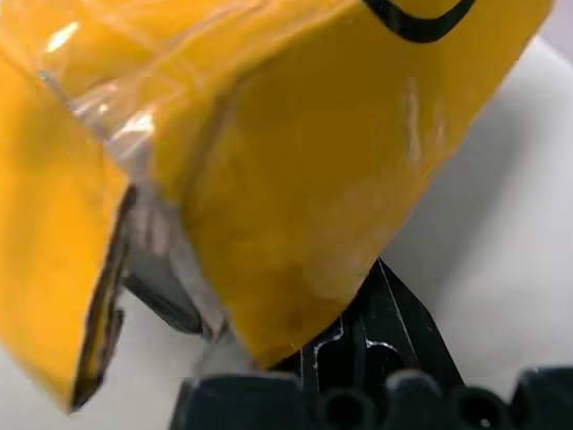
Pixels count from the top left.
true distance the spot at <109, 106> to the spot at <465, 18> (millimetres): 58
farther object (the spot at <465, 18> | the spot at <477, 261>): spot at <477, 261>
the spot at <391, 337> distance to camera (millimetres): 64
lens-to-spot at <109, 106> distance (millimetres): 53
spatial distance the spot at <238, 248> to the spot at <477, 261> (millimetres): 68
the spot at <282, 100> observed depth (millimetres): 58
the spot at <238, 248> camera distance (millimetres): 62
